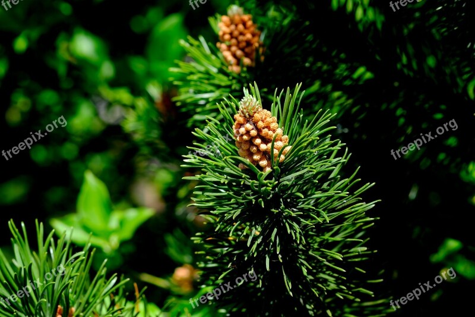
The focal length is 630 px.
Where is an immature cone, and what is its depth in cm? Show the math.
Pixel: (258, 134)
Endpoints: (243, 97), (271, 167)
Apparent span = sqrt((271 - 243)^2 + (167 - 97)^2) = 75 px
True span: about 3.7 cm
Depth = focal length * true span / apparent span = 630 * 3.7 / 75 = 31.1 cm
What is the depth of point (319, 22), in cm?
38.2
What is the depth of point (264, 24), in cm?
42.3
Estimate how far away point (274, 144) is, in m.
0.31
